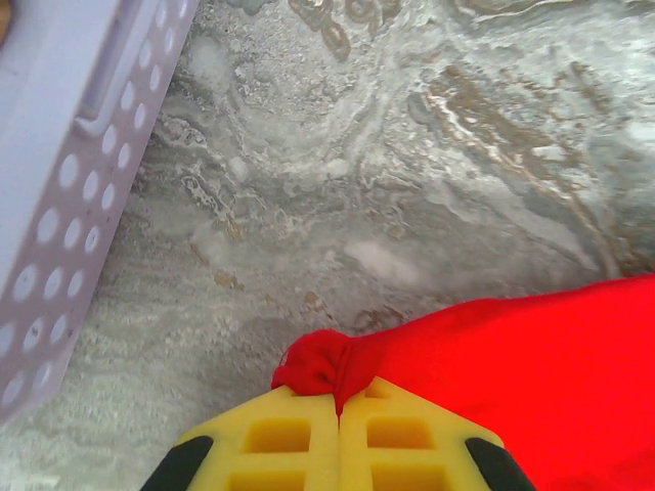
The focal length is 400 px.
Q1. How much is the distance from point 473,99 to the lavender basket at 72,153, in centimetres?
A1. 16.1 cm.

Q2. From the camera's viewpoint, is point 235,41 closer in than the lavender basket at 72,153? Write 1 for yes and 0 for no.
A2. 0

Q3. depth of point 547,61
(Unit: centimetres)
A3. 19.3 cm.

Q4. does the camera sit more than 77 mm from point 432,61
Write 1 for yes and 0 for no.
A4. 1

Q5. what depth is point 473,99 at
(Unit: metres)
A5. 0.184 m.

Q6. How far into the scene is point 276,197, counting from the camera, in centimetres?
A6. 16.4 cm.

